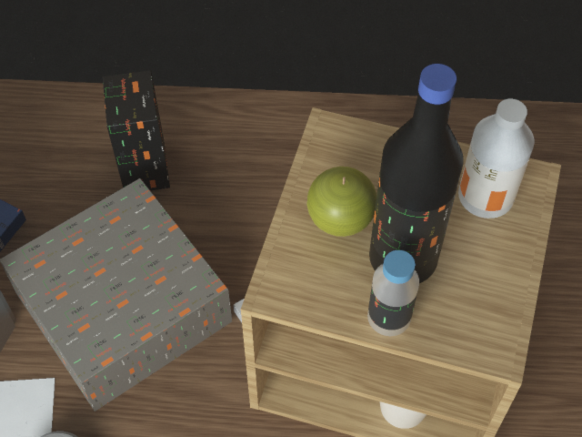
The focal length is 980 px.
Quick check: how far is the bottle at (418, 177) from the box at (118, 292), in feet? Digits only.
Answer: 1.7
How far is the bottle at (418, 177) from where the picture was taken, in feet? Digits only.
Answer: 2.9
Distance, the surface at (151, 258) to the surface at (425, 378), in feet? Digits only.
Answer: 1.3
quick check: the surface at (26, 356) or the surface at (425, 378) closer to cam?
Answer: surface at (425, 378)
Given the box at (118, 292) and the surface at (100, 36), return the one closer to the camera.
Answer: box at (118, 292)
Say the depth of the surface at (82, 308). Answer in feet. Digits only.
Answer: 4.1
